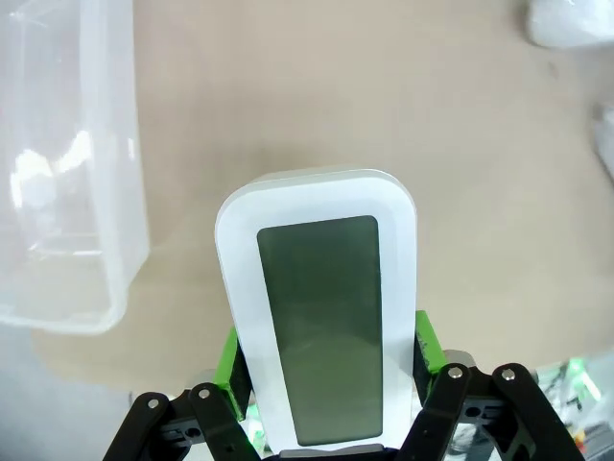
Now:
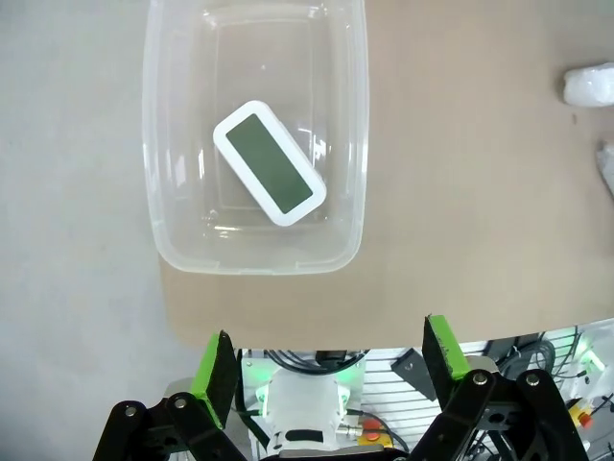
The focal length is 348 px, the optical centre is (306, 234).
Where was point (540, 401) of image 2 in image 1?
on the gripper
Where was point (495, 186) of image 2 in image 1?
[410, 182]
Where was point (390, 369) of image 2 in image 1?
hidden
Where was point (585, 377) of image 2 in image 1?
[577, 404]
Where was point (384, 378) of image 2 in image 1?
hidden
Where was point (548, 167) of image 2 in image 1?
[508, 146]
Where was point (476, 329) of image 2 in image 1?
hidden
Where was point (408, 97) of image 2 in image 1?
[245, 56]
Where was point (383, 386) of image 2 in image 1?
hidden
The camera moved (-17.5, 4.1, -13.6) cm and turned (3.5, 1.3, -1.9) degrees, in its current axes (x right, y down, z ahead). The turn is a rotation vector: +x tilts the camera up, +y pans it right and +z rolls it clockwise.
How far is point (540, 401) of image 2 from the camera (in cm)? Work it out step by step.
In image 1: it moves with the camera, so can't triangulate
Depth by eye: about 7.4 cm
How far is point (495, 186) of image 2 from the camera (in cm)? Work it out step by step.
In image 1: (410, 182)
Lens distortion: too large to triangulate
Depth by eye: about 42.3 cm
